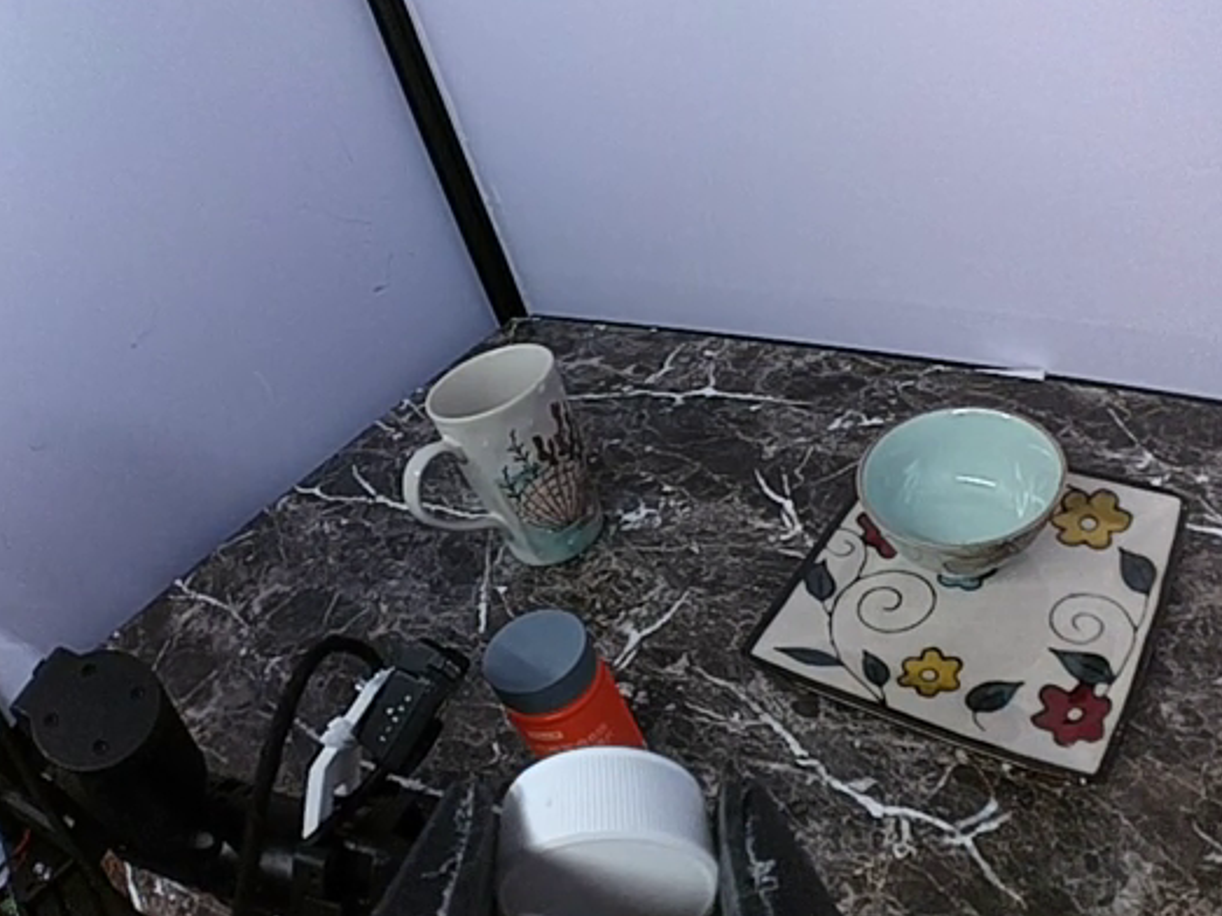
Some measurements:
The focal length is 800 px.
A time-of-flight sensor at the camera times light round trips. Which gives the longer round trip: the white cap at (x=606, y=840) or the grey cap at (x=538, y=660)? The grey cap.
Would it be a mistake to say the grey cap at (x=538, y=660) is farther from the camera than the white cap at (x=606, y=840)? No.
